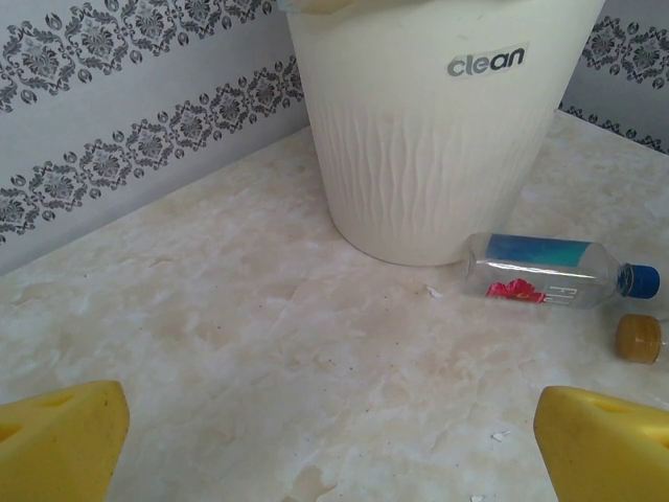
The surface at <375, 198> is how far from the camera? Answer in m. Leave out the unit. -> 0.375
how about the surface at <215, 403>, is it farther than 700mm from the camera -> No
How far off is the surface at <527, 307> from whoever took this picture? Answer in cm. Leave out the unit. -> 40.1
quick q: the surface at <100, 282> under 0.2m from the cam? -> No
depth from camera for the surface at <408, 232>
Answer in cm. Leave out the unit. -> 39.9
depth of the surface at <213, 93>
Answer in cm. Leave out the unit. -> 54.8
